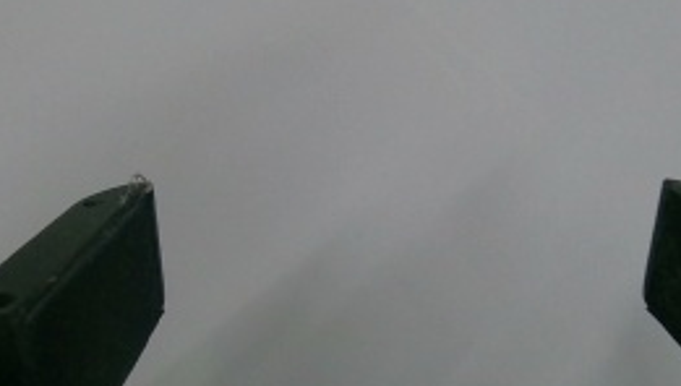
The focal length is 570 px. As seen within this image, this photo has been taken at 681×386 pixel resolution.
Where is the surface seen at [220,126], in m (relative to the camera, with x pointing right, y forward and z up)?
(-0.034, 0.162, 0.019)

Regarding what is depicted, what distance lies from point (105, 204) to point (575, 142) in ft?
0.400

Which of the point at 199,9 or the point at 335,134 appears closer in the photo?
the point at 335,134

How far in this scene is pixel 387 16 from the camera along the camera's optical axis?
0.582 ft

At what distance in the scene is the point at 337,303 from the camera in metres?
0.137

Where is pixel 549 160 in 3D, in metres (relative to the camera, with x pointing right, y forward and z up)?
(0.056, 0.152, 0.009)

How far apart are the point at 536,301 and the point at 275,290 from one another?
2.46 inches

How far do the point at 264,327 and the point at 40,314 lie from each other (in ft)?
0.251

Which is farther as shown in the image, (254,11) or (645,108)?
(254,11)

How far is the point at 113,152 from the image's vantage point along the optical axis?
160 mm

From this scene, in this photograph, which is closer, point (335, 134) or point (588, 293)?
point (588, 293)

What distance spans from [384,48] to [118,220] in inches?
4.41

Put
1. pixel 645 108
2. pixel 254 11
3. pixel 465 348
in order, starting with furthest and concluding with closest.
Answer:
pixel 254 11
pixel 645 108
pixel 465 348

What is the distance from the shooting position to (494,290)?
0.449ft

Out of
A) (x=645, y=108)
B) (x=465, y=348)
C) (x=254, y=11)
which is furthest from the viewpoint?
(x=254, y=11)

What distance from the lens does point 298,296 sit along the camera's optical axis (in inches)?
5.46

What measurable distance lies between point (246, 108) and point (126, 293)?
0.091 m

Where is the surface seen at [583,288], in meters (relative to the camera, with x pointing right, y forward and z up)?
(0.058, 0.136, -0.023)

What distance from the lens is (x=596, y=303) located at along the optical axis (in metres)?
0.134

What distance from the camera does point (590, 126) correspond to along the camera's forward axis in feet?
0.511

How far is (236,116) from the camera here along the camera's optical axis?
16.3 cm

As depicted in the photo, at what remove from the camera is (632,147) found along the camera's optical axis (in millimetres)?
152

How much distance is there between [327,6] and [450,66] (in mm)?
45
